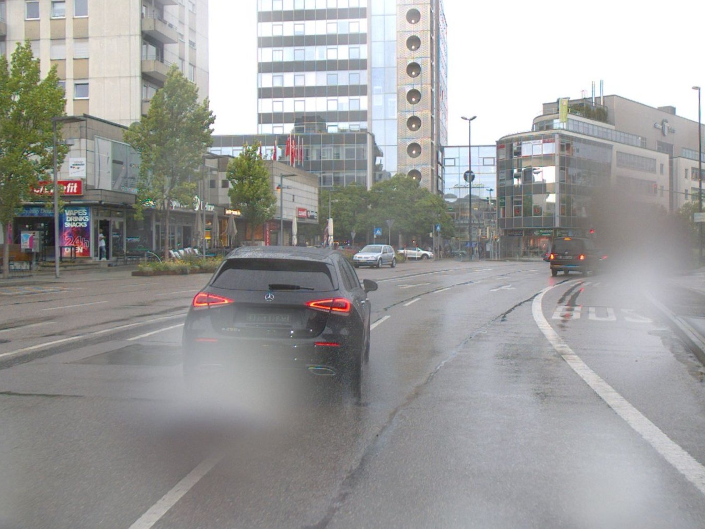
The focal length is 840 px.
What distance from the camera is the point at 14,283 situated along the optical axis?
28545 millimetres

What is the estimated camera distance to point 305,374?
7349 millimetres

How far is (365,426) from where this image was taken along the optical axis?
7.10 metres

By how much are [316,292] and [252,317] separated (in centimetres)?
61

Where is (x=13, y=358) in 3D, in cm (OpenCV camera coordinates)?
(-419, 111, 1076)

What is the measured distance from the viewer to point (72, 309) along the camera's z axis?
18261mm

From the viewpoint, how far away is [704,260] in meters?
63.1

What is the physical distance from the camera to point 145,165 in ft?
158

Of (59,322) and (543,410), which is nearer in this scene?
(543,410)

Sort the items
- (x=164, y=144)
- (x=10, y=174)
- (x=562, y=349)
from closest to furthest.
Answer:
1. (x=562, y=349)
2. (x=10, y=174)
3. (x=164, y=144)

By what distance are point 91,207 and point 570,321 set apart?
37.2 metres

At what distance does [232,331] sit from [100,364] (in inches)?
127

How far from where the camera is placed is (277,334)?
7.51 metres

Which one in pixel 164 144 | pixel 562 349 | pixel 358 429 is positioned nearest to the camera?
pixel 358 429

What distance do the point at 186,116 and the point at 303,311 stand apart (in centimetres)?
4423

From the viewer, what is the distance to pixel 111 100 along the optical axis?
65053 mm

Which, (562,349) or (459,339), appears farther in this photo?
(459,339)

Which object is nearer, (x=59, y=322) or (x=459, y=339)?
(x=459, y=339)

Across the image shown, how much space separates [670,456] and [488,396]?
2615mm

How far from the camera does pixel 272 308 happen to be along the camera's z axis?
7522mm

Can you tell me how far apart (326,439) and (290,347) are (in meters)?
0.82

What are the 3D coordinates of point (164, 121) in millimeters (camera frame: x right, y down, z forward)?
(-10629, -7747, 48391)

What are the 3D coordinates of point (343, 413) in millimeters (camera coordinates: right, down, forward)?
(-80, 1246, 7471)
